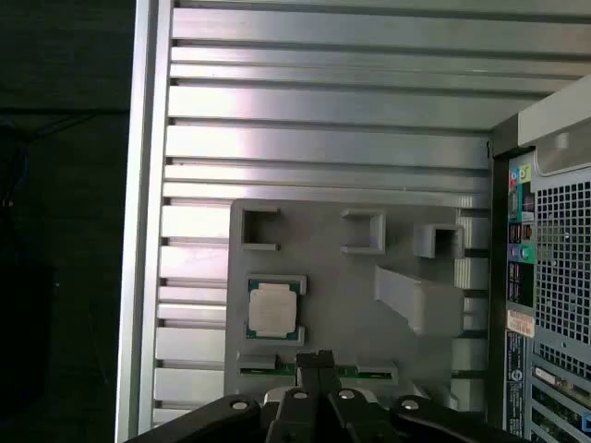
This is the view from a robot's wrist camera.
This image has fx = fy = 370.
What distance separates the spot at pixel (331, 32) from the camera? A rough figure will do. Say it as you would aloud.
Thirty-seven centimetres.
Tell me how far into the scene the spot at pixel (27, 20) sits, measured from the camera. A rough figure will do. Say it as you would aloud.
One hundred twenty-three centimetres.
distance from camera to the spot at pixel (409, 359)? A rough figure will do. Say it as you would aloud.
Thirty-five centimetres.
